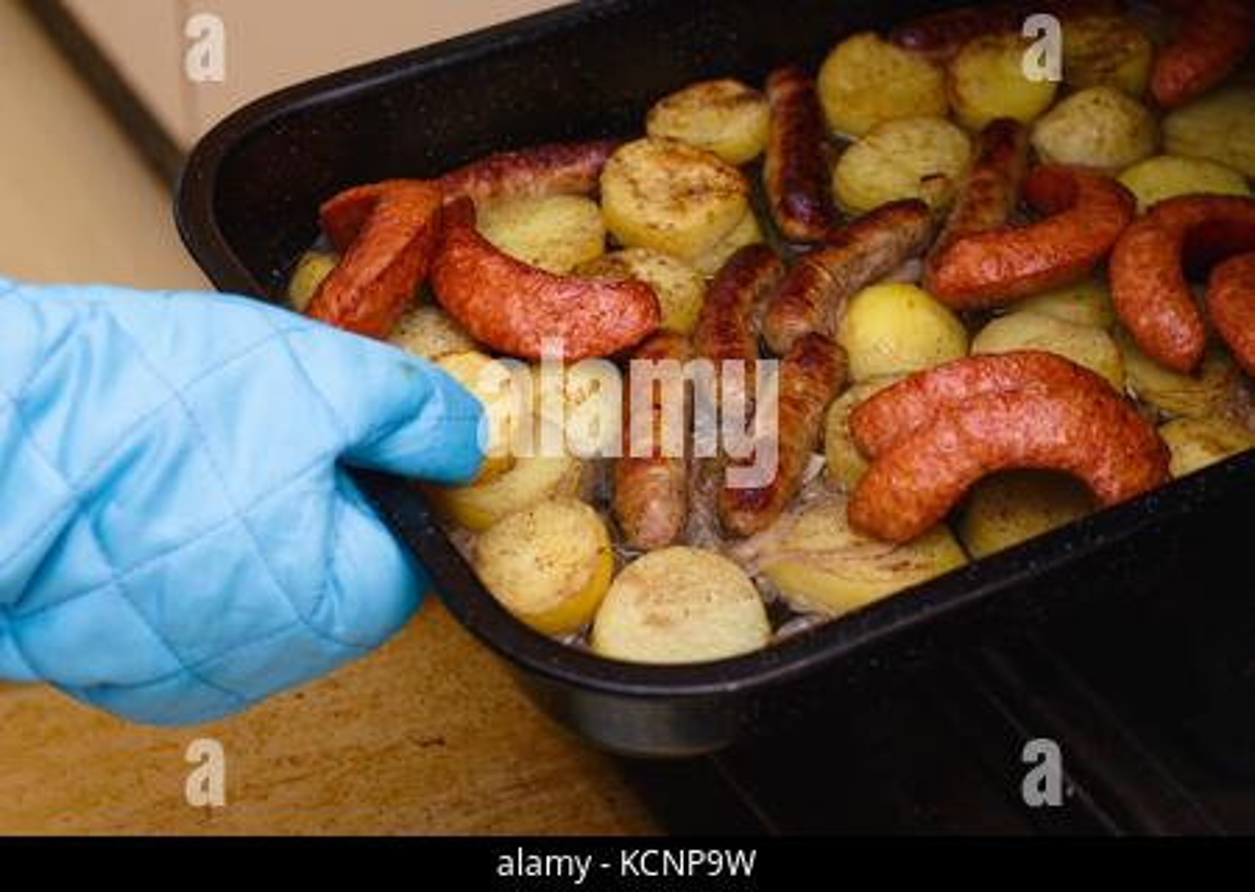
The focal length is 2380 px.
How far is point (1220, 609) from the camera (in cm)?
88.0
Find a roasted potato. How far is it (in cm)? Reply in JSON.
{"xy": [849, 561], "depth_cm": 83.4}
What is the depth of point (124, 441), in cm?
77.7
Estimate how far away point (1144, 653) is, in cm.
86.7
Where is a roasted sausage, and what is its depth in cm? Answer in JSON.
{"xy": [1008, 444], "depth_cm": 81.4}
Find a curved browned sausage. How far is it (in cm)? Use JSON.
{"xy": [534, 299], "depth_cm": 88.3}
